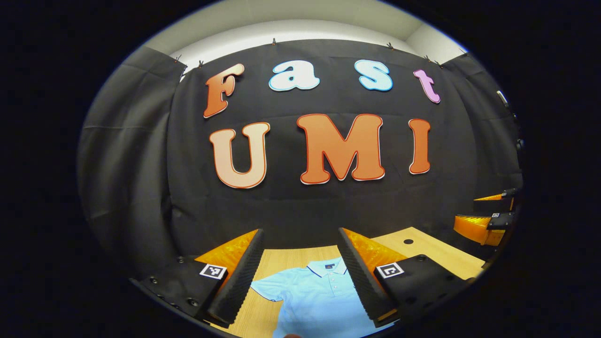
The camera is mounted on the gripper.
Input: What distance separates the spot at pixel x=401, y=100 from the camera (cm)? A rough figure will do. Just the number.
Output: 54
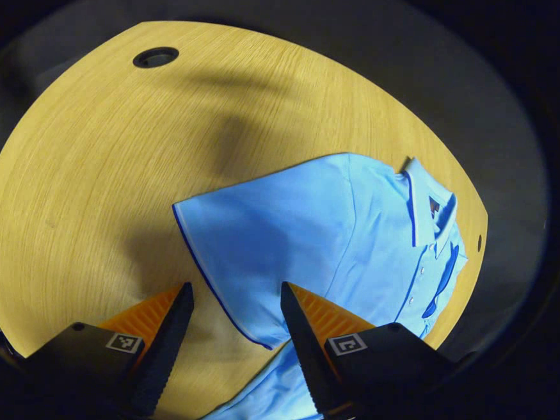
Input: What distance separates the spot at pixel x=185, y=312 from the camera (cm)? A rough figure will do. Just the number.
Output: 11
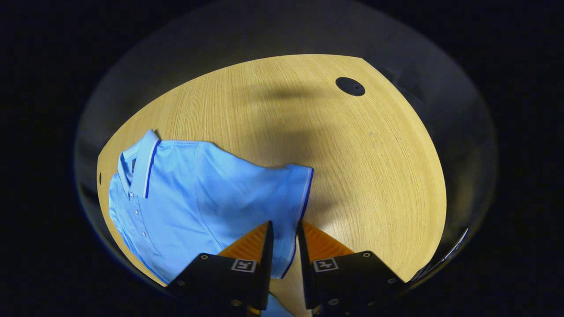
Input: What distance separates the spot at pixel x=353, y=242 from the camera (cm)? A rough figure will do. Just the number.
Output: 13
